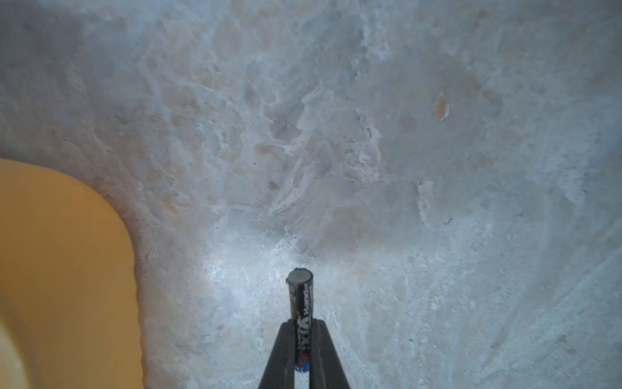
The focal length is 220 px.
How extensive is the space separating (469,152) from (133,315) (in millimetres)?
205

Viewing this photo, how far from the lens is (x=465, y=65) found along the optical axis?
0.10 m

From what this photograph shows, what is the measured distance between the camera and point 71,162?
11.3 cm

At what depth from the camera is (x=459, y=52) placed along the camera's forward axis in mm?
98

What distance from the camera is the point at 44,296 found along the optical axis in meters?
0.07

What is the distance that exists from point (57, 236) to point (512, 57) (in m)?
0.20

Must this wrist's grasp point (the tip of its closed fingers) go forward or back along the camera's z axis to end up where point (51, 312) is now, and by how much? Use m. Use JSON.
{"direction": "back", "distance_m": 0.021}

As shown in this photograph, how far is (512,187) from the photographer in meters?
0.12

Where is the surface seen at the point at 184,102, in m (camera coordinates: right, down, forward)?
(-0.056, -0.046, 0.104)

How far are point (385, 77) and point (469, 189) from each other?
7.1 cm

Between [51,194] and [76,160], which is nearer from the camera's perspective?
[51,194]

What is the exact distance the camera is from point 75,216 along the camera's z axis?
95 millimetres

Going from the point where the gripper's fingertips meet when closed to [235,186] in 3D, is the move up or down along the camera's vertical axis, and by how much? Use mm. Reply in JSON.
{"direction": "up", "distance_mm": 60}

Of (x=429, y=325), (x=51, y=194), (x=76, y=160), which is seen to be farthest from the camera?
(x=429, y=325)

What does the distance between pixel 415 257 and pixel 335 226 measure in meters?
0.05

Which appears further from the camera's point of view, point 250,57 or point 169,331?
point 169,331

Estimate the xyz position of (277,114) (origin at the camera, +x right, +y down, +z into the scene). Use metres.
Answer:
(-0.012, -0.041, 0.106)

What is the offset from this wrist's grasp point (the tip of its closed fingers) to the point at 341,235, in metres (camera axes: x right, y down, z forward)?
(0.022, -0.035, 0.029)

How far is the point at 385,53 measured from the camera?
0.10m

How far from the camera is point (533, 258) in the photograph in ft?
0.42

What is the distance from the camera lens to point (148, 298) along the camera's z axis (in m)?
0.14

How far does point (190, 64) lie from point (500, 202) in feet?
0.56

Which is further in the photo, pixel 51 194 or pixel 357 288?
pixel 357 288

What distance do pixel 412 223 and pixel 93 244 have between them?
157mm

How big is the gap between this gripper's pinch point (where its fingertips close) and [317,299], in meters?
0.04

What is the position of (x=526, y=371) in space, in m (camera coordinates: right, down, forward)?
(0.159, 0.109, 0.153)

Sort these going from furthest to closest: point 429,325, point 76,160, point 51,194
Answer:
point 429,325
point 76,160
point 51,194
